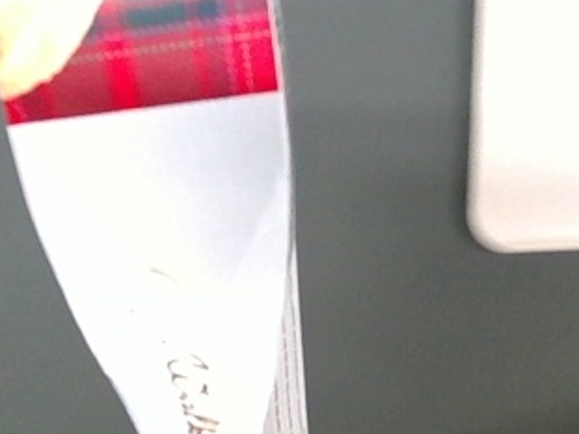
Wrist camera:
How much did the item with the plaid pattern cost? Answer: Can't tell from the photo.
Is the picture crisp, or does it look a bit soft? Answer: It looks soft and blurry, with some bright areas washed out.
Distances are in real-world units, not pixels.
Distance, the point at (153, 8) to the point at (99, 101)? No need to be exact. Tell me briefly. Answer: Around 2 cm, point to point.
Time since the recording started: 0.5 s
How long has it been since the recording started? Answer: 0.5 s
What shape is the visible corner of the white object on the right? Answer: Rounded
